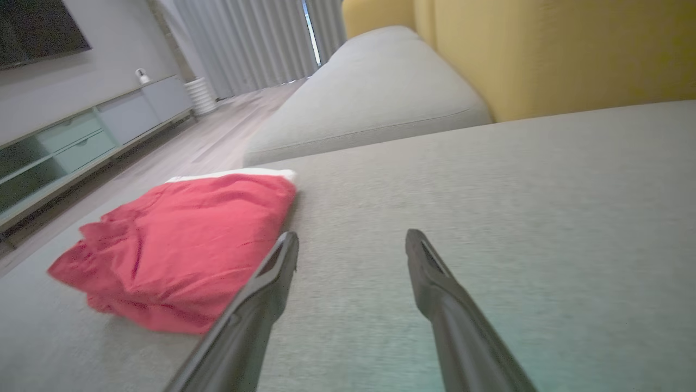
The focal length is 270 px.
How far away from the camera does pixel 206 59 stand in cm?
344.7

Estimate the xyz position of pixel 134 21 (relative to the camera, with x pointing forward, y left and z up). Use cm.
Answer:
(250.8, 209.9, 193.2)

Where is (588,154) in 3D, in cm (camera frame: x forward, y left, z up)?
(22.5, -20.7, 5.5)

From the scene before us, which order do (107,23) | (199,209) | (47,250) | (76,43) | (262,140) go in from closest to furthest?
(199,209) < (47,250) < (262,140) < (76,43) < (107,23)

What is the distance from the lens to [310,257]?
0.667 ft

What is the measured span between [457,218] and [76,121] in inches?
102.32

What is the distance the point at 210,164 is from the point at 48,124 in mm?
1080

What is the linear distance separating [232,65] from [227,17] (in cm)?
53.1

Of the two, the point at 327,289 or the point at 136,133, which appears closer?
the point at 327,289

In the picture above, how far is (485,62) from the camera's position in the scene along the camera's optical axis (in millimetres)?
559

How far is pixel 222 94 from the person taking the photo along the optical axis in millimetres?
3705

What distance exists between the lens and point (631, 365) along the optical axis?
0.11 m

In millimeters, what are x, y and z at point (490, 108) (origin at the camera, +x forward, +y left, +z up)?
(558, -298, 231)

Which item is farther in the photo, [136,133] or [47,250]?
[136,133]

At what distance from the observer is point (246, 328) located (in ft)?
0.22

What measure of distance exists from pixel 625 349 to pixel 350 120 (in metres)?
0.53

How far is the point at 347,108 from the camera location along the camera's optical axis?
593 millimetres

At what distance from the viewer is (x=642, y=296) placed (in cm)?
12.7

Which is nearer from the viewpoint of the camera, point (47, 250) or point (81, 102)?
point (47, 250)

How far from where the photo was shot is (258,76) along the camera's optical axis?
351.8cm

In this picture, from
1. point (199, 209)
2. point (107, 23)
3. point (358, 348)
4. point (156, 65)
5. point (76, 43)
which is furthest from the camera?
point (156, 65)

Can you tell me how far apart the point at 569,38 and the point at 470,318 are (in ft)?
1.60

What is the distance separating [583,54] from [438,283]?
0.49m
